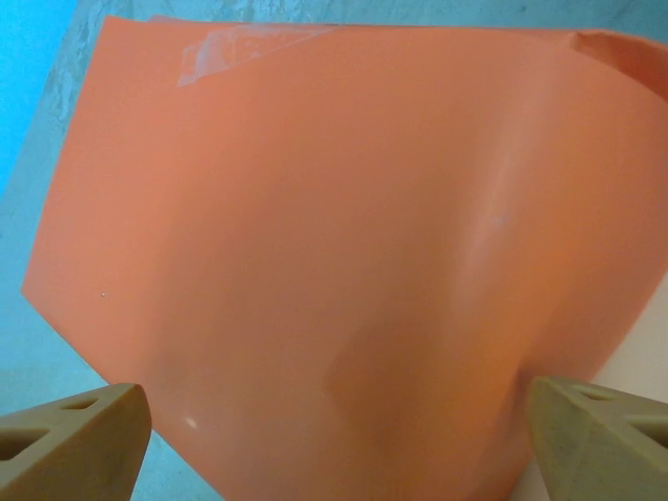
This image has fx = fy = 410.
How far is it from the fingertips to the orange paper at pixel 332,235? The fingertips are 4.2 cm from the orange paper at pixel 332,235.
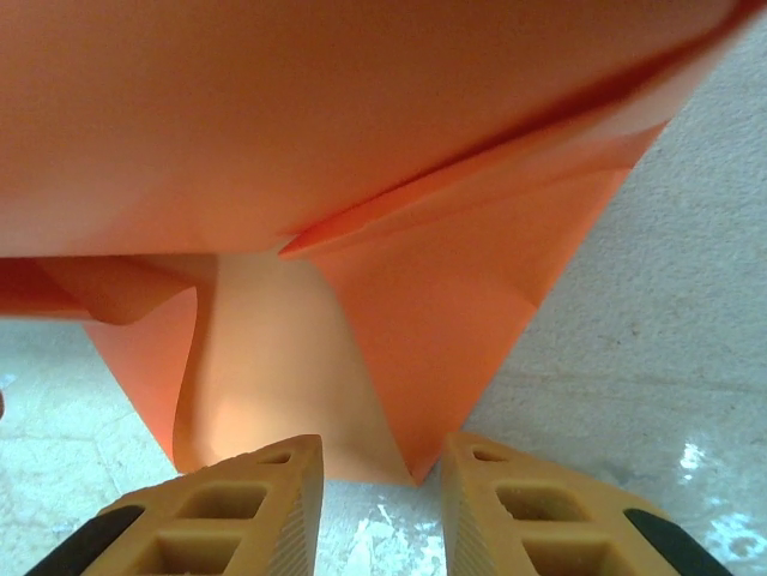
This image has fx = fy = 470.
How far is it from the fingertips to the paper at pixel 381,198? The fingertips are 5.0 cm from the paper at pixel 381,198.
